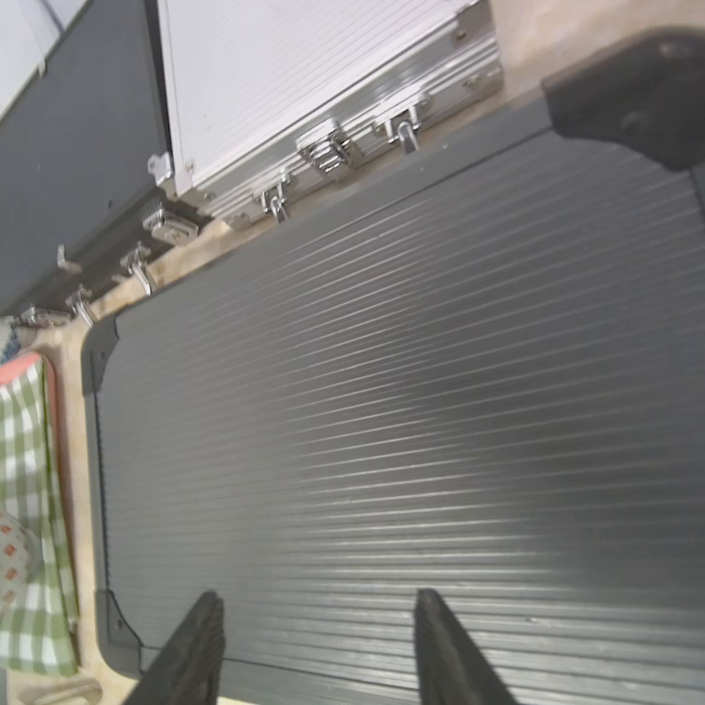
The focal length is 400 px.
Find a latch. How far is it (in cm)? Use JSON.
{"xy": [327, 148], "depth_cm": 24.3}
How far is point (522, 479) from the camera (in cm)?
12.7
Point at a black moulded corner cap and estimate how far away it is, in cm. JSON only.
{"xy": [668, 94], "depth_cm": 11.4}
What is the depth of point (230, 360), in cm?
19.5
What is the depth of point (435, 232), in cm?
14.8
